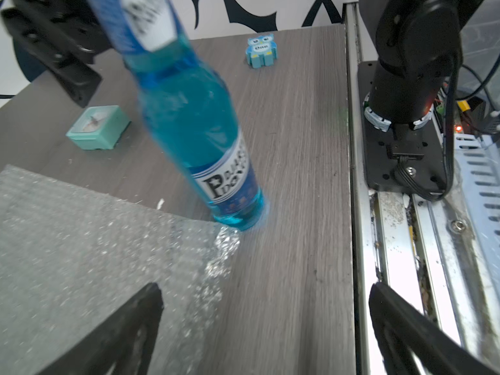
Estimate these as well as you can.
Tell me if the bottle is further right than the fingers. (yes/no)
No.
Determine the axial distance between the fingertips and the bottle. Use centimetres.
About 5.7 cm, forward only.
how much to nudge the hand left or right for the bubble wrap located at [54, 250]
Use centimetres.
Looks like 22.8 cm left.
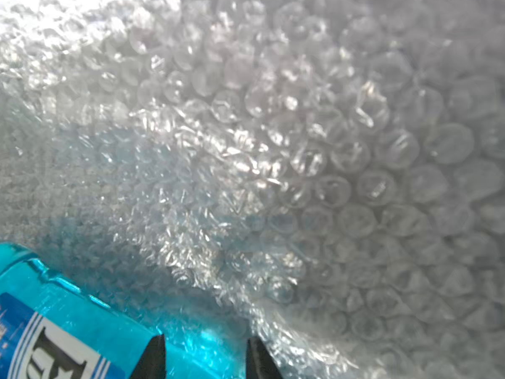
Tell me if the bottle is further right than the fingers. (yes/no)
No.
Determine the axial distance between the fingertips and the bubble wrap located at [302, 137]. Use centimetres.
About 2.3 cm, forward only.
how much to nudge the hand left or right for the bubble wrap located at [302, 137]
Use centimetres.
Looks like 2.7 cm right.
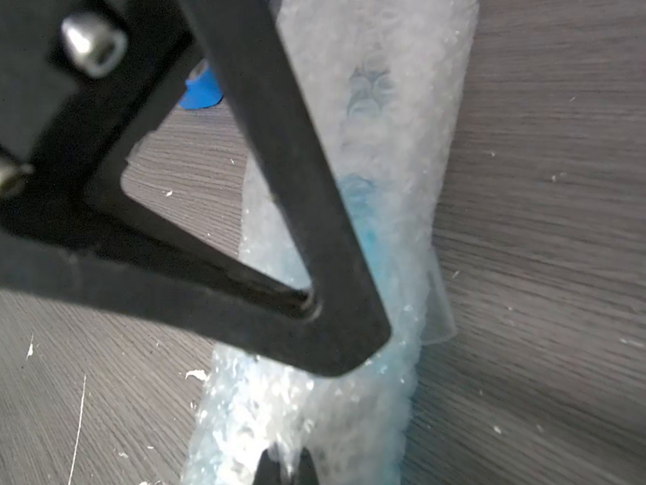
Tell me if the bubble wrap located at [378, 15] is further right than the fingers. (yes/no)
Yes.
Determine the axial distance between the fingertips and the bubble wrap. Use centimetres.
About 10.2 cm, forward only.
